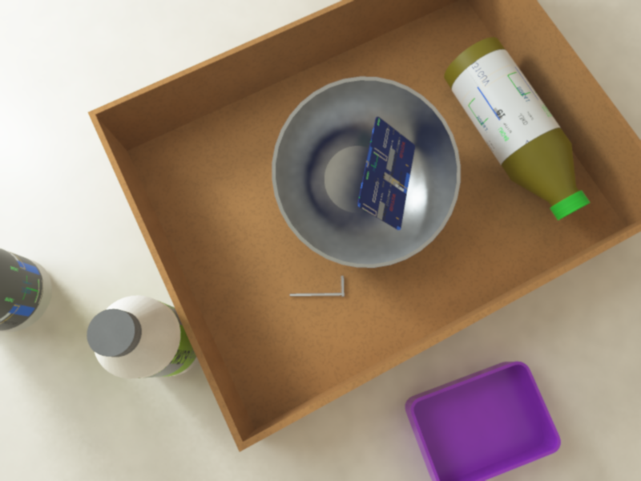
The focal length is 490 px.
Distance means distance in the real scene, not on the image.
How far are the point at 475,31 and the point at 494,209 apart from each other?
0.197m

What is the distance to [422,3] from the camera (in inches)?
19.72

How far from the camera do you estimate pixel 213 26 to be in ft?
1.712

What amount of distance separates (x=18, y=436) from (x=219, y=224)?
248 mm

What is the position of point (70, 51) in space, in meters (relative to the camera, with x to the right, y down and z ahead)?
(-0.262, -0.197, 0.513)

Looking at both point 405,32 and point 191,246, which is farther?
point 405,32

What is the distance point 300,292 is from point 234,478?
166 millimetres

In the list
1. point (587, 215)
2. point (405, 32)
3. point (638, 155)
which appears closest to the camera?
point (638, 155)

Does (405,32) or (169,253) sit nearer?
(169,253)

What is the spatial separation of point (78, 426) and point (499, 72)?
48.2 cm

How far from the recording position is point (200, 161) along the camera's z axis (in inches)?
18.90

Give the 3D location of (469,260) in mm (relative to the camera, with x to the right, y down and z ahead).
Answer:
(139, 18, 457)

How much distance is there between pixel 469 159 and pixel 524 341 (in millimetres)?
178

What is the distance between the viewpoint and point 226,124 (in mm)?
490

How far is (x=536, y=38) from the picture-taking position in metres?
0.460

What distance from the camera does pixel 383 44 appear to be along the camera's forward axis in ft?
1.688

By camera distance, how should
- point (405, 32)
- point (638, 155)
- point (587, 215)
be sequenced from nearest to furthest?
point (638, 155), point (587, 215), point (405, 32)

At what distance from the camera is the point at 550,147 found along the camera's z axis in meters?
0.423

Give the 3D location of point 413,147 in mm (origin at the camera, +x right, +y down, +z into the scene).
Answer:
(85, -85, 449)

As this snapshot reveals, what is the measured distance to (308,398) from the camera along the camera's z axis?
426mm

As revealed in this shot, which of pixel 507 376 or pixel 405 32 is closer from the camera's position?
pixel 507 376

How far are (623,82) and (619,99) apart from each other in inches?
0.78

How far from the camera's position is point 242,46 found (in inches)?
16.93
